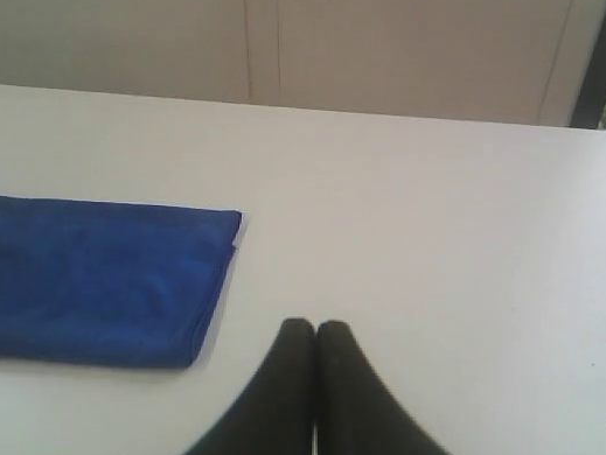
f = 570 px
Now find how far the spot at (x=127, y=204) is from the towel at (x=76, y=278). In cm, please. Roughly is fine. About 11 centimetres, straight-line.
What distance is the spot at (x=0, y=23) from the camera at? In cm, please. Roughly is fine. It's 100 centimetres away.
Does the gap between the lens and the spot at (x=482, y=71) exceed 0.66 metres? yes
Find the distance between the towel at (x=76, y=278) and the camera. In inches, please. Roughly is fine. The depth is 20 inches.
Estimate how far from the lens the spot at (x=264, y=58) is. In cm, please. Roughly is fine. The depth is 99 centimetres.
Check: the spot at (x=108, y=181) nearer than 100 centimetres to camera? yes
